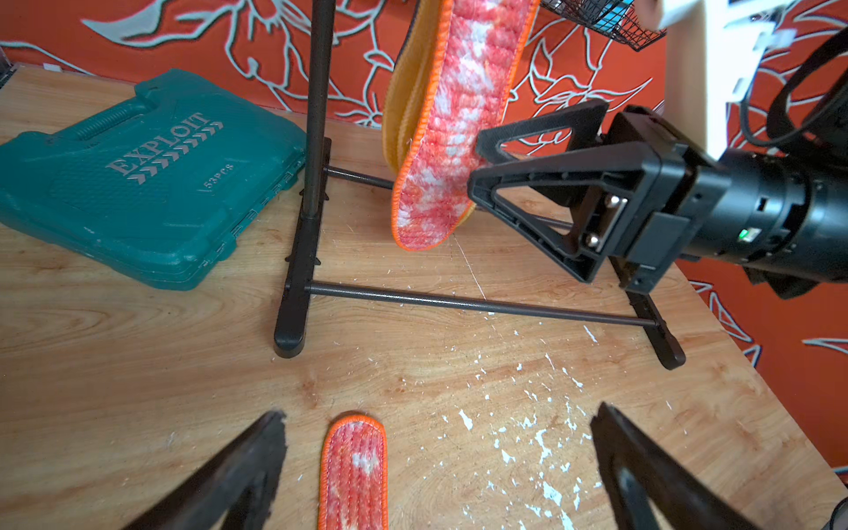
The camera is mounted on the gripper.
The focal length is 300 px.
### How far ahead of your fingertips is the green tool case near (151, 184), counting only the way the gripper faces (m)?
0.220 m.

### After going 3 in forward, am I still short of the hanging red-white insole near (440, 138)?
Yes.

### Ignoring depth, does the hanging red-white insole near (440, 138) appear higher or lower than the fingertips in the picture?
Higher.

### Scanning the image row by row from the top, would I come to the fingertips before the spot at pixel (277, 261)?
No.

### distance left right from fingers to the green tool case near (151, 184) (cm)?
26.6 cm to the left.

